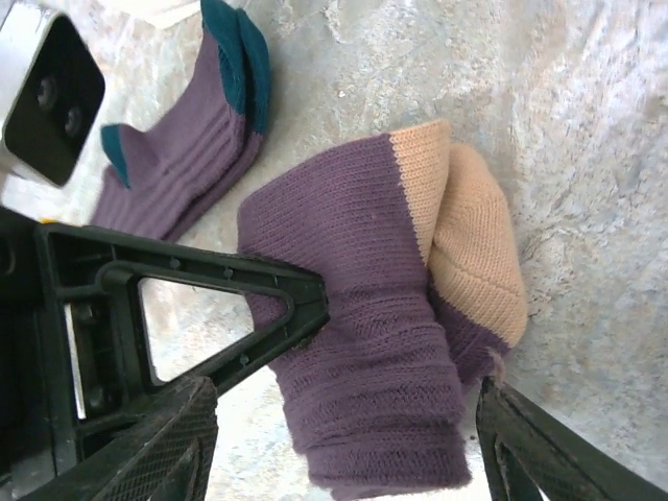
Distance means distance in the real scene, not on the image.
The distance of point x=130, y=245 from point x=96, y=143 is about 0.315 m.
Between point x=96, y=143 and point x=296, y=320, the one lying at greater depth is point x=96, y=143.
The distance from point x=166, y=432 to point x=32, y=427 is 0.047 m.
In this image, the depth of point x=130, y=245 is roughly 0.107 m.
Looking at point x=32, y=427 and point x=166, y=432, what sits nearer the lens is point x=166, y=432.
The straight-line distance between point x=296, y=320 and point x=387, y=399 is 0.036 m.
